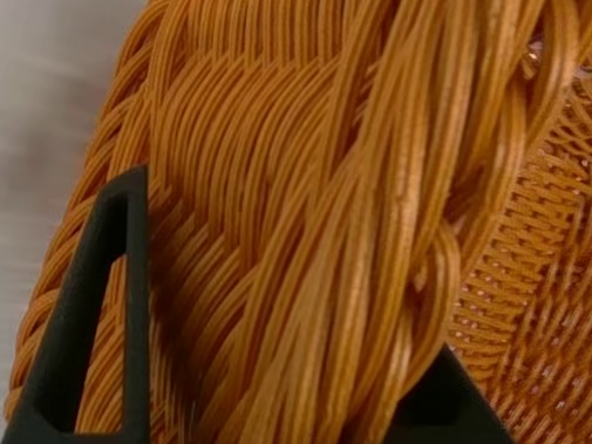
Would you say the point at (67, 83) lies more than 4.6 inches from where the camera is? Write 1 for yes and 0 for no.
1
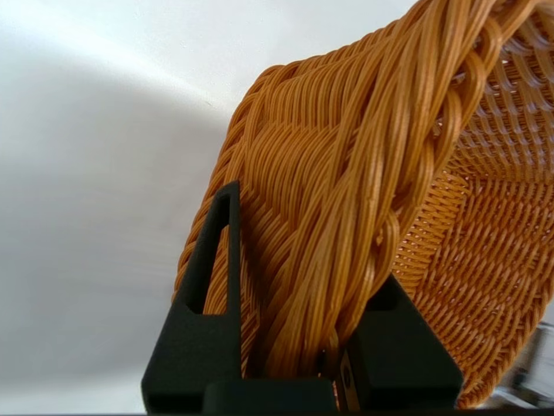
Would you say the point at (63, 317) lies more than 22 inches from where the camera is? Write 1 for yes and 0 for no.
0
